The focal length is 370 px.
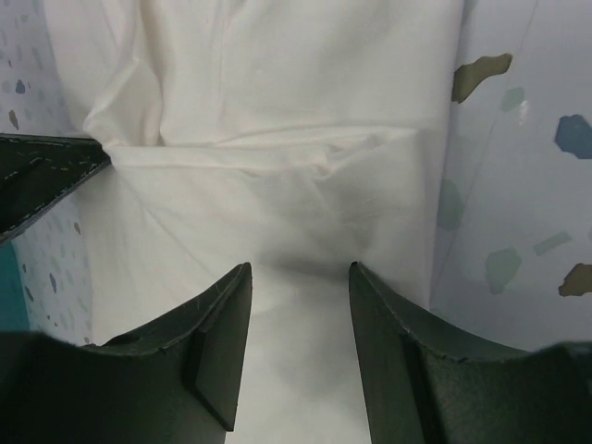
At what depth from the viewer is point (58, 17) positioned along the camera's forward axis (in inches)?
8.63

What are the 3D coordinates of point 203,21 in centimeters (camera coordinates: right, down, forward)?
(-4.2, -8.8, 15.4)

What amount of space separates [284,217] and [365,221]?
0.114 ft

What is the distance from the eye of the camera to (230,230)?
0.552ft

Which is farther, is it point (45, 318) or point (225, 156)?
point (45, 318)

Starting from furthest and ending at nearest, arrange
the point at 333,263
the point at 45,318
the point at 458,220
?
the point at 45,318, the point at 333,263, the point at 458,220

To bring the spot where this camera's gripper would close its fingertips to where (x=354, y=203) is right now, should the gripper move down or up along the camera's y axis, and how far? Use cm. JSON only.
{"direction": "up", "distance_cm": 2.7}

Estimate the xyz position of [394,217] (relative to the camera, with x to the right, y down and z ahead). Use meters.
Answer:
(0.032, -0.004, 0.129)

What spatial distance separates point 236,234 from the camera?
167 millimetres

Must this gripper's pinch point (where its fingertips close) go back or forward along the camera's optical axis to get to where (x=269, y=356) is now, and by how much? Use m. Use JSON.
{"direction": "forward", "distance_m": 0.030}

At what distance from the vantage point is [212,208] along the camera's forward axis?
0.169 meters

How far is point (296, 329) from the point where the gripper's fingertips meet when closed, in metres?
0.035

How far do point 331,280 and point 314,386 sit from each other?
5.4cm

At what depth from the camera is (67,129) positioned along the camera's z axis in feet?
0.890

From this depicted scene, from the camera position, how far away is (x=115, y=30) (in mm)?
185

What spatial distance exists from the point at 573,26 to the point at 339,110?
0.230ft

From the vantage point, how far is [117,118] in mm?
180

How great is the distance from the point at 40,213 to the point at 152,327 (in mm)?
173

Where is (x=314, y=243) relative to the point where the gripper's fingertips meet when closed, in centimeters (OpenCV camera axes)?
(0.6, -1.1, 0.0)

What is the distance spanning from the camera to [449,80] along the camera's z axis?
11.5 centimetres

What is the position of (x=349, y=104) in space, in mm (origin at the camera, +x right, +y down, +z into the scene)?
(16, -44, 129)

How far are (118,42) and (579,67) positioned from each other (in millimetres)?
198

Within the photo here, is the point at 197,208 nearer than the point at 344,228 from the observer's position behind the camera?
No

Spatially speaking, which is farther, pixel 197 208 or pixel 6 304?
pixel 6 304

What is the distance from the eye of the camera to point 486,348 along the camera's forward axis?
40mm

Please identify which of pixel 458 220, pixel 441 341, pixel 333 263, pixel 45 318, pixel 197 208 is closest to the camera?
pixel 441 341

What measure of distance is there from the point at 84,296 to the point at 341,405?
26.9cm
